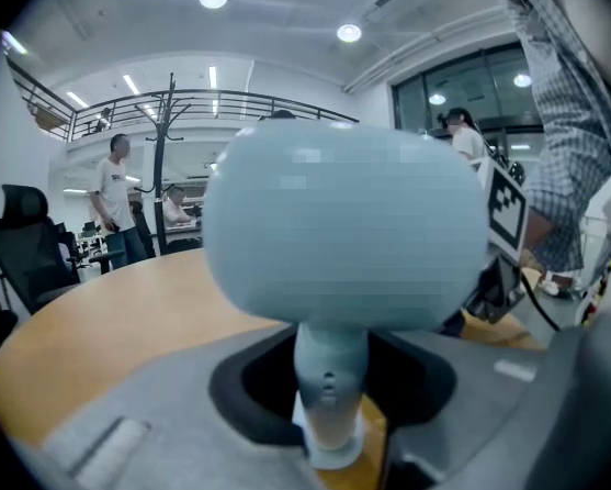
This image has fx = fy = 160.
Q1. Is the point at <185, 145> farther from the camera than the point at <344, 117>?
A1. no

Q2. Is the point at <238, 99> farther from the camera than the point at <179, 193>?
A2. yes

Q3. The point at <298, 102> — depth?
A3. 2.92 m

Q4. What is the direct line distance between the point at <400, 112> and the point at <185, 145>?
A4. 4.62 m

Q5. Calculate the distance from the point at <179, 193> to the point at <298, 102>.
A5. 3.06 m

Q6. Measure the straight-line distance from the point at <344, 117> to the point at <238, 99>.
A6. 2.52 m

